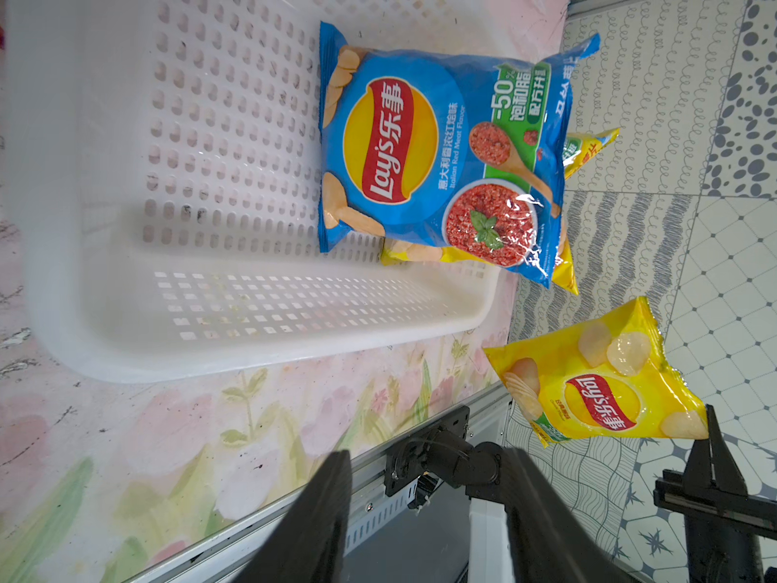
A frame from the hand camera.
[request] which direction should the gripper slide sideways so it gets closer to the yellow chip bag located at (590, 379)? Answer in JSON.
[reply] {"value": "right"}
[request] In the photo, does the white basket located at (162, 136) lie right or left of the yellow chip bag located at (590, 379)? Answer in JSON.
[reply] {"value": "left"}
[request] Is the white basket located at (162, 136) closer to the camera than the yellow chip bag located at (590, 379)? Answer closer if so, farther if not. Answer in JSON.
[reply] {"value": "closer"}
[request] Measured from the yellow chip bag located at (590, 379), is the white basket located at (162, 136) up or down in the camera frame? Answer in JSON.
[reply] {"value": "up"}
